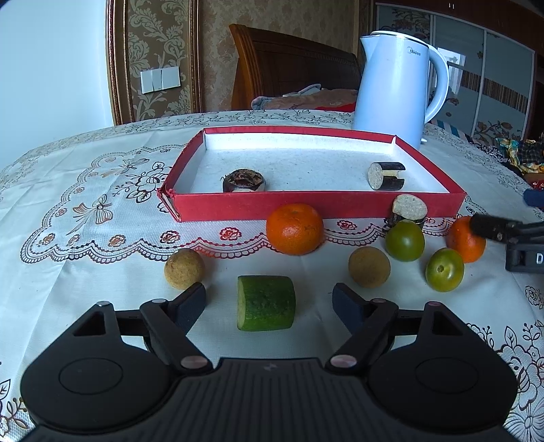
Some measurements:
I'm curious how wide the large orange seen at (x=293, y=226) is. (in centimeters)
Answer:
To grasp the large orange seen at (x=293, y=226), the gripper must open about 4.3 cm.
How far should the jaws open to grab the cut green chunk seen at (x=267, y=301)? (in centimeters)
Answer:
The real width of the cut green chunk seen at (x=267, y=301) is roughly 3.2 cm.
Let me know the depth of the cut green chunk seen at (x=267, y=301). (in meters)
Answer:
The cut green chunk seen at (x=267, y=301) has a depth from the camera of 0.130 m.
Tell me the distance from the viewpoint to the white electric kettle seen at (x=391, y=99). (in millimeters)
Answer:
From the viewpoint of this photo, the white electric kettle seen at (x=391, y=99) is 384 mm away.
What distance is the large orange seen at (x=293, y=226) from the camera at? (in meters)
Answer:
The large orange seen at (x=293, y=226) lies at roughly 0.183 m from the camera.
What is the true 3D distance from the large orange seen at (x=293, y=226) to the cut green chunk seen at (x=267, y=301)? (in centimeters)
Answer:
distance from the large orange seen at (x=293, y=226) to the cut green chunk seen at (x=267, y=301) is roughly 6.8 cm
